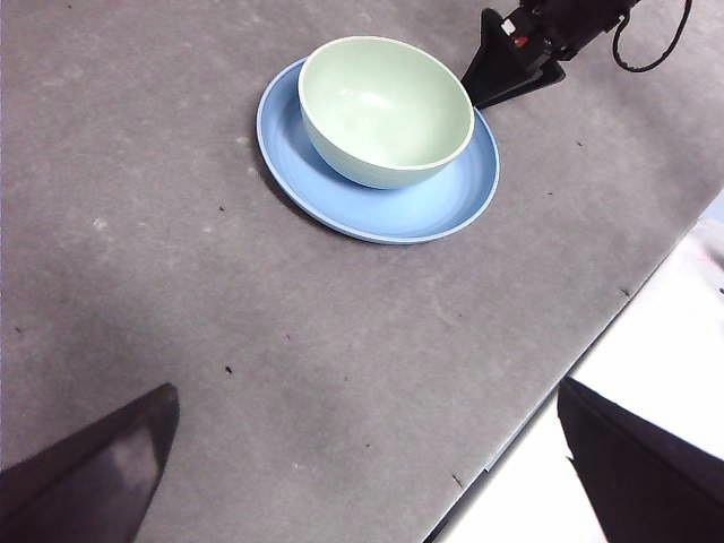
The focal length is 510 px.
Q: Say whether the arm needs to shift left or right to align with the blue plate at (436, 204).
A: right
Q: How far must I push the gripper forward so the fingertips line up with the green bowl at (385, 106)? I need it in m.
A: about 0.370 m
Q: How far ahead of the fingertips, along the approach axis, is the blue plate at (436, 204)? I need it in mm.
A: about 308 mm
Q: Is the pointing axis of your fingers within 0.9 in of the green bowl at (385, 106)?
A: no
